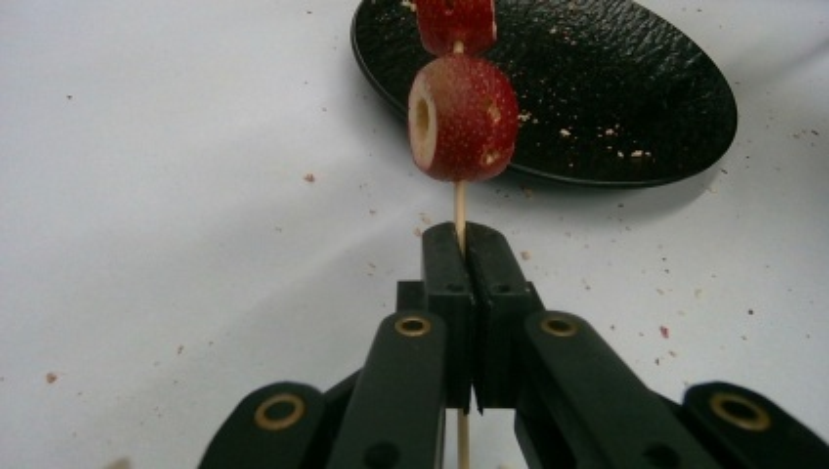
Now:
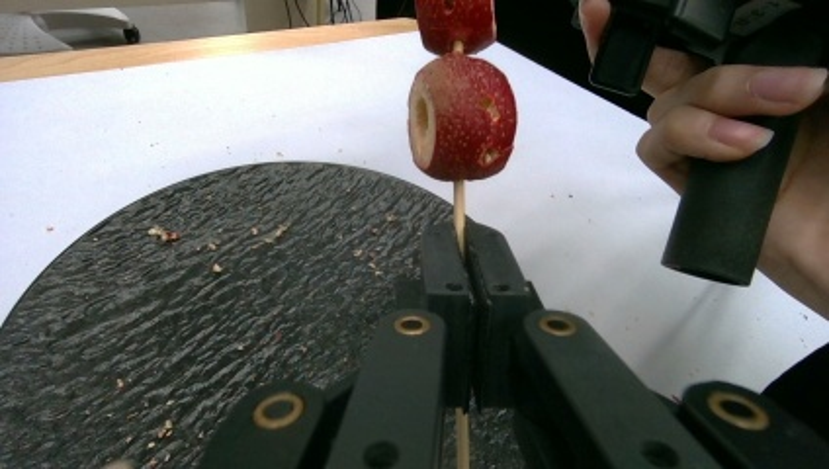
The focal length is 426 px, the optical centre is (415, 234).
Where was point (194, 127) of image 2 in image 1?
out of view
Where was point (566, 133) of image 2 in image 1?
out of view
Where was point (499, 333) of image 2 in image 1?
on the gripper
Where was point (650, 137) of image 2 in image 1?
out of view
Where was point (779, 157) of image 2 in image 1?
out of view
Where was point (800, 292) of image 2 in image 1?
out of view
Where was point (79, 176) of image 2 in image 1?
out of view
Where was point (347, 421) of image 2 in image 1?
on the gripper
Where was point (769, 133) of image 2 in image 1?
out of view
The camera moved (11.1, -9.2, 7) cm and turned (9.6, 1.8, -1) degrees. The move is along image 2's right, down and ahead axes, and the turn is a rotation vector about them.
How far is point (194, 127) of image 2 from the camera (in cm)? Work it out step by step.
In image 1: out of view, so can't triangulate
Depth by eye ≈ 29.7 cm
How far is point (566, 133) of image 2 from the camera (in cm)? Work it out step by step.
In image 1: out of view, so can't triangulate
Depth by eye ≈ 38.1 cm
